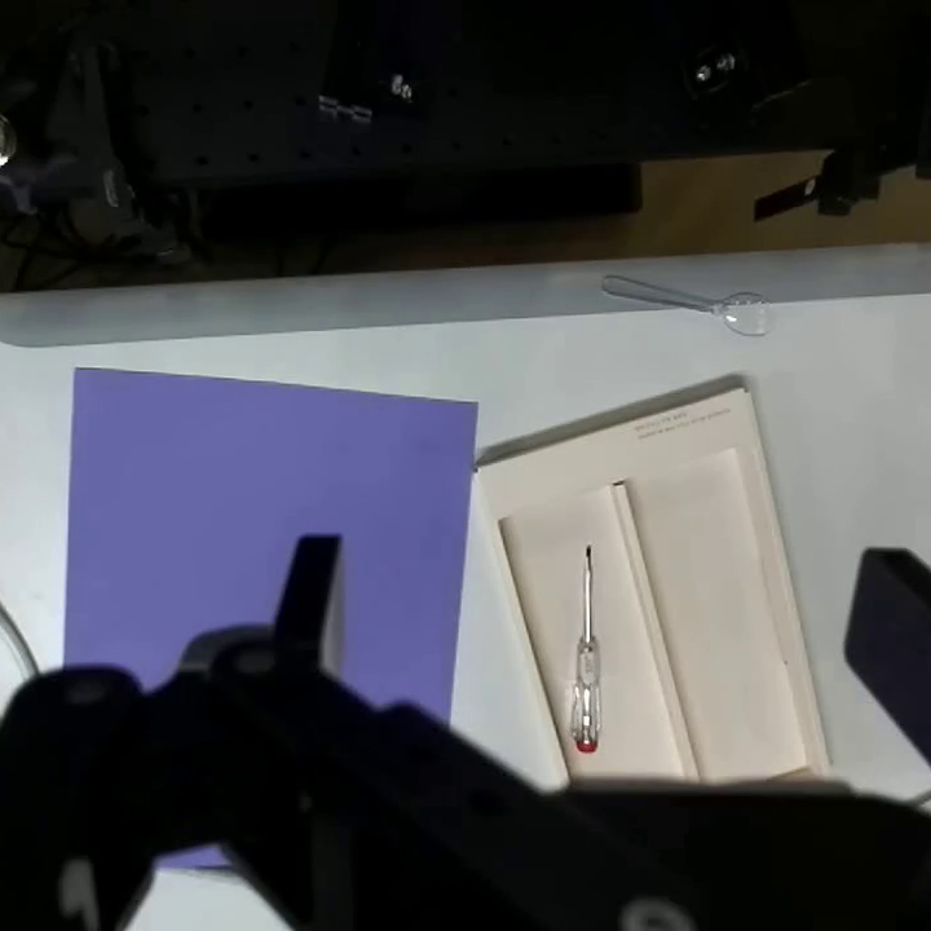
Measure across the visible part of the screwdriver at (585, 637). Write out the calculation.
Physical size ≈ 14.3 cm
Endpoints: (585, 547), (585, 753)
Size in pixels = 753 - 547 = 206 px
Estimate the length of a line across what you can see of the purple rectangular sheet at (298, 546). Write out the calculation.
Physical size ≈ 25.8 cm
Endpoints: (69, 524), (463, 562)
Size in pixels = √((463 - 69)² + (562 - 524)²) = 396 px
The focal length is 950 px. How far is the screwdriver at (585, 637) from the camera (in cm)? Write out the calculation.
Distance = focal length · physical size / size in pixels = 950 · 14.3 / 206 = 65.9 cm
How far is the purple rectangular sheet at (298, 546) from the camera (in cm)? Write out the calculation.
Distance = focal length · physical size / size in pixels = 950 · 25.8 / 396 = 61.9 cm
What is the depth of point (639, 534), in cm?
64.3
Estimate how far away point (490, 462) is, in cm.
63.0
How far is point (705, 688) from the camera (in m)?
0.662
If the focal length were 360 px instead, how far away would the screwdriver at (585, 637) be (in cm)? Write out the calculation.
Distance = focal length · physical size / size in pixels = 360 · 14.3 / 206 = 25.0 cm
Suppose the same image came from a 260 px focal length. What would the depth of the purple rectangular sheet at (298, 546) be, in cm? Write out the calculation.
Distance = focal length · physical size / size in pixels = 260 · 25.8 / 396 = 16.9 cm
